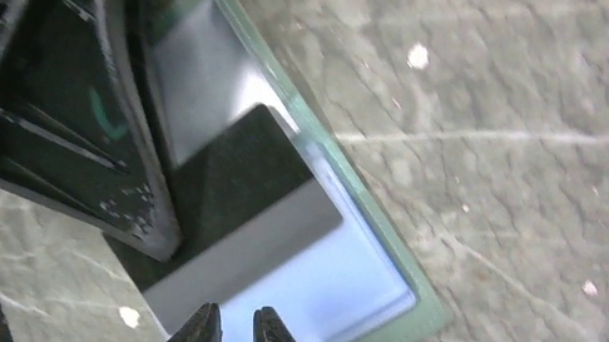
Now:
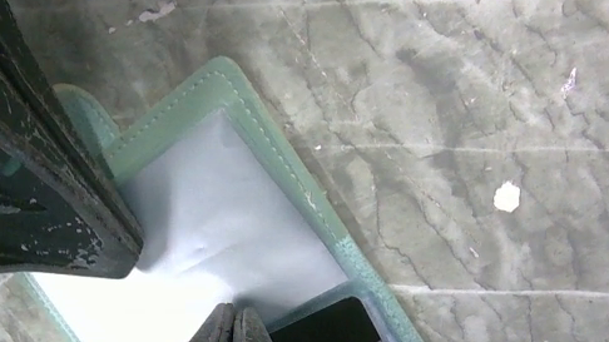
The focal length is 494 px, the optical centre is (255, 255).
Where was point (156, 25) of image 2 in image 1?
out of view
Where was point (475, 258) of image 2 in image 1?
[397, 108]
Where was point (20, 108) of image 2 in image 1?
moved
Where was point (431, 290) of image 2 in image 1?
[366, 137]
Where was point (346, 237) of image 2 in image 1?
[297, 96]
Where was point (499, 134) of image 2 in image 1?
[409, 8]
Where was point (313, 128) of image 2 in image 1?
[279, 13]
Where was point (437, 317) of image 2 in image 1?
[371, 161]
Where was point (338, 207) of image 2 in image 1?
[294, 72]
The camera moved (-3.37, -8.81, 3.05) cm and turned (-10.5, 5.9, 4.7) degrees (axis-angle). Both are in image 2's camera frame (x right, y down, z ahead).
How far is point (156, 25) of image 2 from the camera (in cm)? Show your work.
Match in image 1: out of view, so can't triangulate
Depth ≈ 13.3 cm
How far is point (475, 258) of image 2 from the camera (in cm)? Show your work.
Match in image 1: (397, 108)
Lens distortion: small
Corrected for the turn = (397, 108) rotated by (10.5, -5.9, -4.7) degrees = (335, -3)
Shift in y = -3 - 258 = -261 px
Pixels from centre = -3 - 255 = -258 px
Depth = (focal length * move down - pixels from centre * move ahead) / shift = (494 * (-8.81) - (-258) * 3.05) / (-261) = (-4352.14 - (-786.9)) / (-261) = -3565.24 / (-261) = 13.7 cm
